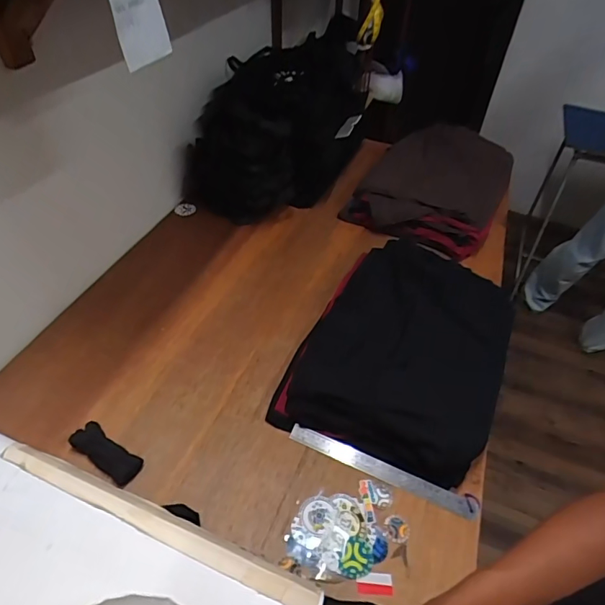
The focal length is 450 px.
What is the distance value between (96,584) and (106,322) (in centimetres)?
56.7

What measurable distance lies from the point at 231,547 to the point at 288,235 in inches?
32.00

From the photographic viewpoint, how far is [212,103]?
1234 millimetres

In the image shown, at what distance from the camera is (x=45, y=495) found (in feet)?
1.76

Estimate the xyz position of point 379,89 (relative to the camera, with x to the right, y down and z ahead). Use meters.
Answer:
(0.353, -0.971, 2.053)

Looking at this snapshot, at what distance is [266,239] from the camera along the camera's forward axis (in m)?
1.17

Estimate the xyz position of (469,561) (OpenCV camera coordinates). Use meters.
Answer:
(0.253, 0.393, 0.683)

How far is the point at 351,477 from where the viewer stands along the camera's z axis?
75.9cm

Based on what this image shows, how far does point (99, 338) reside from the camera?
3.035 ft

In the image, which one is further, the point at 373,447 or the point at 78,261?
the point at 78,261

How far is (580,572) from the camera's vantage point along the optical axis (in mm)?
365

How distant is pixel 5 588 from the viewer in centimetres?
47.7

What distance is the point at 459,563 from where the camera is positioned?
2.233 ft

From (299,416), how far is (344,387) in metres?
0.10

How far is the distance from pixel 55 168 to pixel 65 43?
0.25 metres

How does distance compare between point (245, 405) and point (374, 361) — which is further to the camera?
point (374, 361)

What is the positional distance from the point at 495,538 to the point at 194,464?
46.16 inches

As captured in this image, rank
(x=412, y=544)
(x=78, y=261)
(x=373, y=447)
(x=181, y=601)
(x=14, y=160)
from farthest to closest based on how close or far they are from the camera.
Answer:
(x=78, y=261), (x=14, y=160), (x=373, y=447), (x=412, y=544), (x=181, y=601)

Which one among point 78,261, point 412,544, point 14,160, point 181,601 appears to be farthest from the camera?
point 78,261

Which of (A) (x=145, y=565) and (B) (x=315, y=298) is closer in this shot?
(A) (x=145, y=565)

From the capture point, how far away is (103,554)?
507 mm

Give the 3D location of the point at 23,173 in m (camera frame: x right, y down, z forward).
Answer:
(-0.566, -0.261, 0.913)

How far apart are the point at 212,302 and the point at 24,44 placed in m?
0.55
